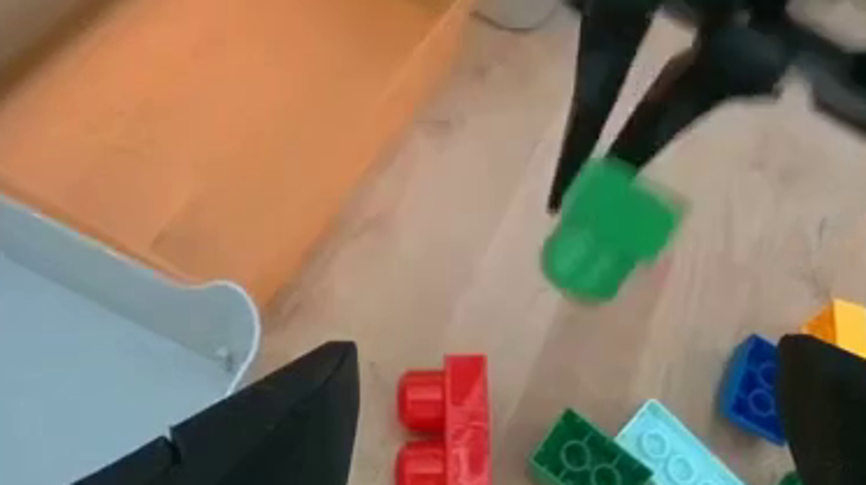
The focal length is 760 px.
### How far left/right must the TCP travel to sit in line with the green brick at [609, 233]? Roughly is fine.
Right by 3 cm

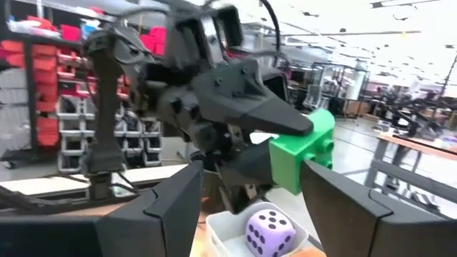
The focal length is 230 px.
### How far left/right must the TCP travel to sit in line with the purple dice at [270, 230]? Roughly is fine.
Right by 7 cm

